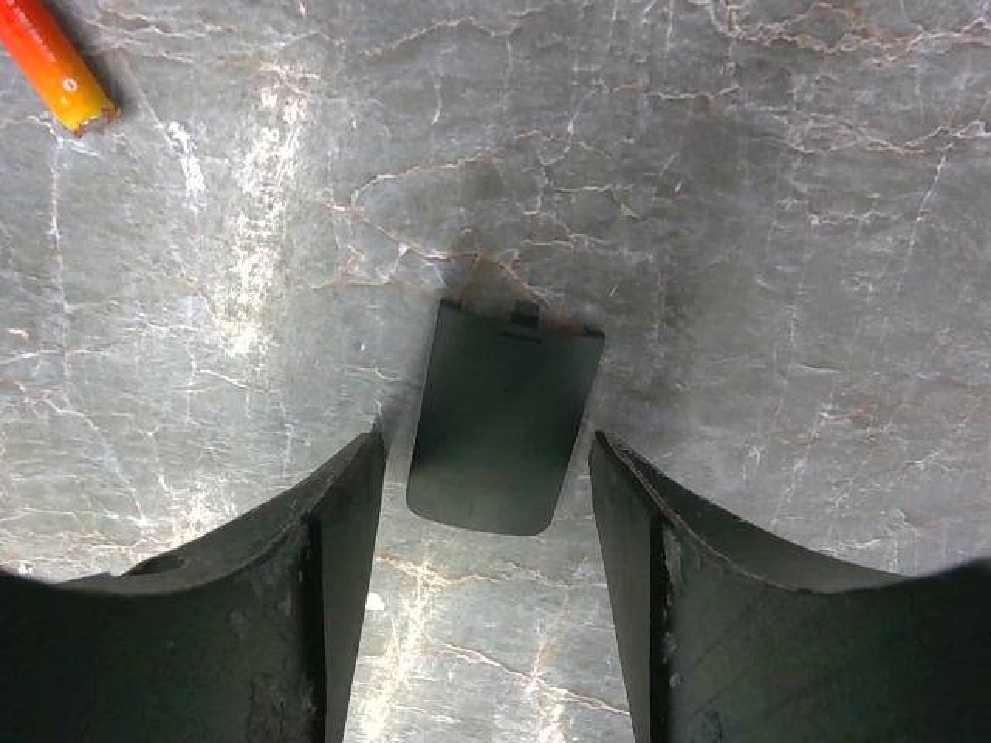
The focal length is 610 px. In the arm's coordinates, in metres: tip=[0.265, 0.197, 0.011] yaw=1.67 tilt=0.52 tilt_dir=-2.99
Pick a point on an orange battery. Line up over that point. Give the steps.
Orange battery: at (33, 37)
Going straight down, the gripper lands at: (483, 446)
Gap right in the picture ≈ -0.083 m
Gap up in the picture ≈ 0.089 m
Picture right, in the arm's axes = (cos(yaw), sin(yaw)) = (cos(1.67), sin(1.67)) = (-0.099, 0.995)
Picture up, in the arm's axes = (-sin(yaw), cos(yaw)) = (-0.995, -0.099)
Move = gap right × picture right + gap up × picture up = -0.083 × (-0.099, 0.995) + 0.089 × (-0.995, -0.099) = (-0.080, -0.091) m
Goal = tip + move = (0.265, 0.197) + (-0.080, -0.091) = (0.185, 0.106) m
Distance to move = √((-0.080)² + (-0.091)²) = 0.121 m
Lined up already (within 0.02 m)? 0.121 ≥ 0.02, so no
